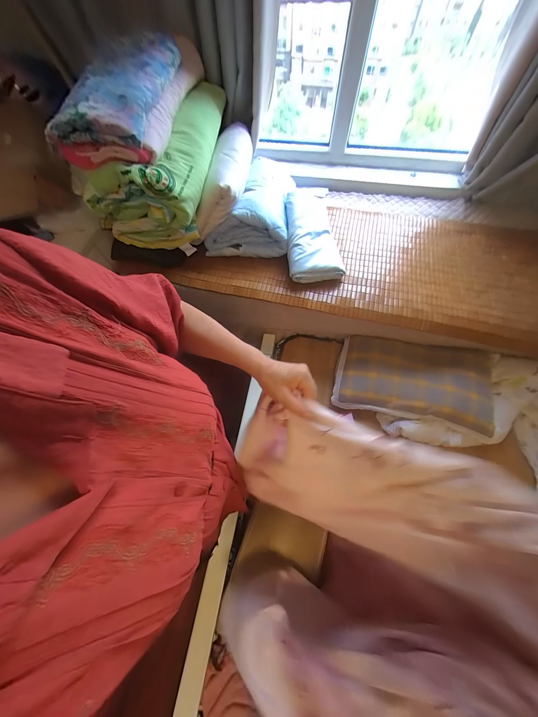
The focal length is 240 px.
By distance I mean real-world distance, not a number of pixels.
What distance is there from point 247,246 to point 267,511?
0.890m

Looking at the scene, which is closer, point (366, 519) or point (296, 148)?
point (366, 519)

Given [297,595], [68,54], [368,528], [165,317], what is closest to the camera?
[165,317]

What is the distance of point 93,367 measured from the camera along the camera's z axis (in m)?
0.209

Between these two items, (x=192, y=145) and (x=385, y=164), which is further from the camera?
(x=385, y=164)

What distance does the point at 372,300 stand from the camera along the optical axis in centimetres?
80.7

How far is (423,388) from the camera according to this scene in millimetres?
817

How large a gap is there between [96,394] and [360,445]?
342 millimetres

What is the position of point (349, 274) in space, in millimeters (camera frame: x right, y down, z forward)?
(291, -306, 854)

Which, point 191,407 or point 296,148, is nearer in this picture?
point 191,407

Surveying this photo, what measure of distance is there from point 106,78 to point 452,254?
3.949 feet

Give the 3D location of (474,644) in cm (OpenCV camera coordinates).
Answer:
(26.9, 37.4, 30.8)

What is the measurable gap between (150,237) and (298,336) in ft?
2.243

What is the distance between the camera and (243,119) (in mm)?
975

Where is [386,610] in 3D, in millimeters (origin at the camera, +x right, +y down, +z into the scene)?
(257, 551, 515)

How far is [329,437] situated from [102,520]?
29.6cm

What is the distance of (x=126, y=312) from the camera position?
10.31 inches

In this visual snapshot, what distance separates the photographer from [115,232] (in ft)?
2.755

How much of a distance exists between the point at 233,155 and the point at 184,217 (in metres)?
0.300

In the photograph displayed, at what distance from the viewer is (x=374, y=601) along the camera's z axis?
1.761 ft

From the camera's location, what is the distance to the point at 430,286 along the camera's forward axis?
82.0 cm

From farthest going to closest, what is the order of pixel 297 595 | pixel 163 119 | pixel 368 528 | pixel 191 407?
pixel 163 119, pixel 297 595, pixel 368 528, pixel 191 407

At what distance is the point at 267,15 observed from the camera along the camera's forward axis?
95.2 cm
